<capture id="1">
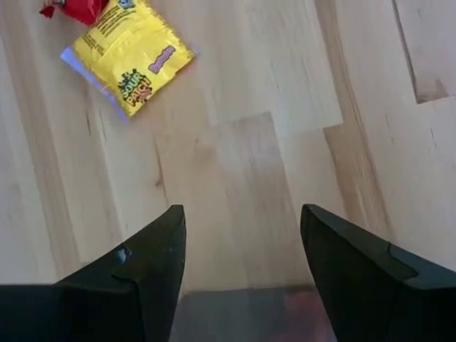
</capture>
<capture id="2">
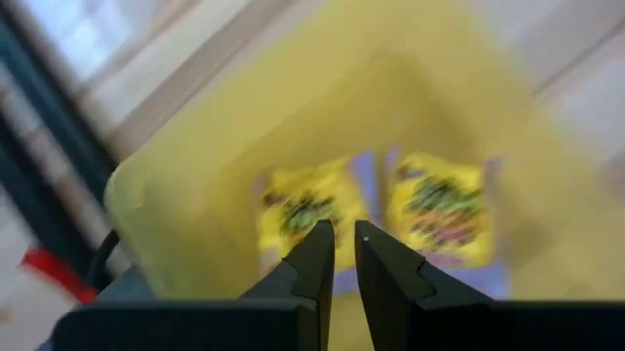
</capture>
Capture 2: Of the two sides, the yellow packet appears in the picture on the right.
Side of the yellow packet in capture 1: left.
